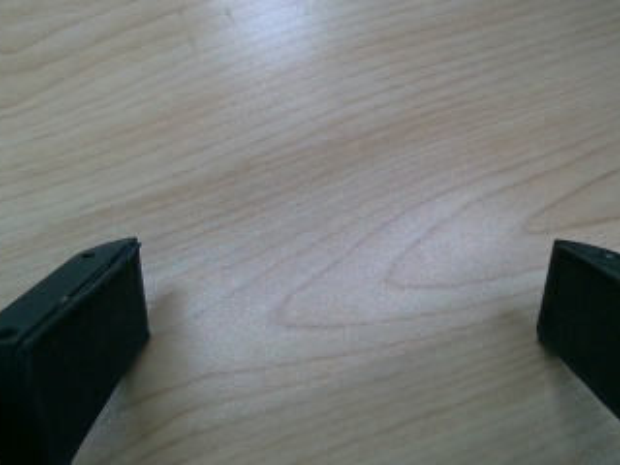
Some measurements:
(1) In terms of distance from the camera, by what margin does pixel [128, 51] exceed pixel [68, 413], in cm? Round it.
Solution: About 8 cm
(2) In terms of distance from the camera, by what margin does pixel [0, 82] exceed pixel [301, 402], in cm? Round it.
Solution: About 4 cm
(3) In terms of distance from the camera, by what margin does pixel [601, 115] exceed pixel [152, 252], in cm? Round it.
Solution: About 2 cm
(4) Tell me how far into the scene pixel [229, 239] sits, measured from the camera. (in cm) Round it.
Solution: About 11 cm
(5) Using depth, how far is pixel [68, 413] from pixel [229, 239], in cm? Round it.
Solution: About 5 cm
